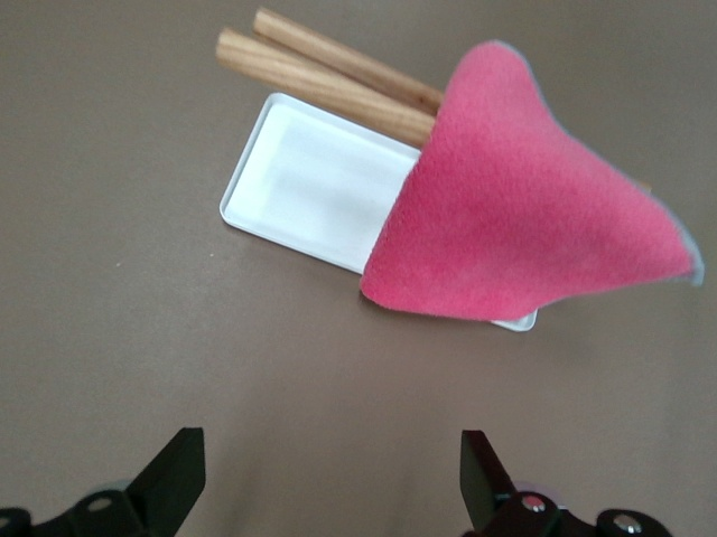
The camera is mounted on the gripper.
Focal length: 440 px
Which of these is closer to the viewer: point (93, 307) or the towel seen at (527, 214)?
The towel seen at (527, 214).
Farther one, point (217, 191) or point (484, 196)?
Point (217, 191).
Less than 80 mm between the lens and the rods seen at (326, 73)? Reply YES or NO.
NO.
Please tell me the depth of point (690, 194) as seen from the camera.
Roughly 392 mm.
